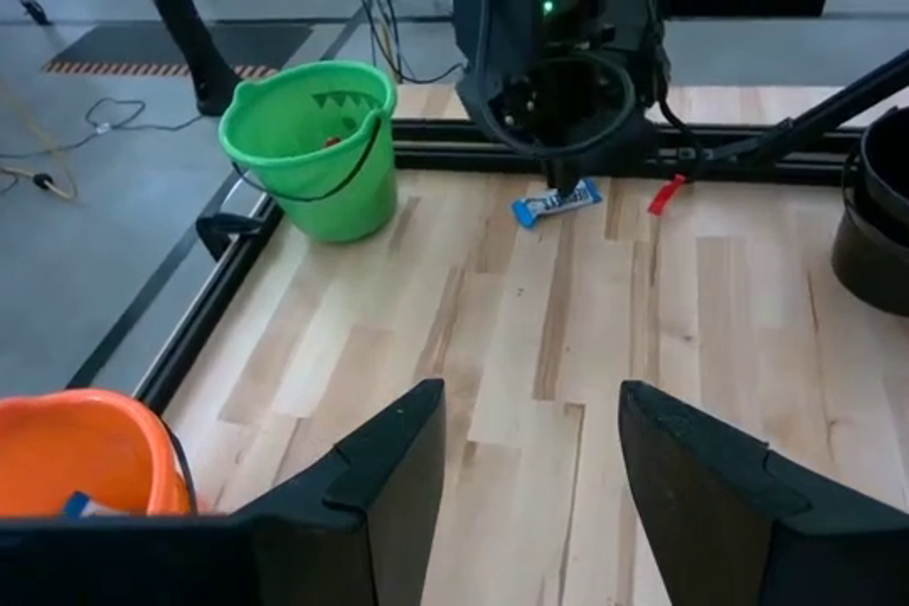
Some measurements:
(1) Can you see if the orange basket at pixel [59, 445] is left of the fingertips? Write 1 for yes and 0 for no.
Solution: 1
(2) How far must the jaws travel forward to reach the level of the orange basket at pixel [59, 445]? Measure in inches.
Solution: Close to 7.8 inches.
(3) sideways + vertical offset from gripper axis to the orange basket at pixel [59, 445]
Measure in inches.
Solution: Shift 11.2 inches left and 5.8 inches down.
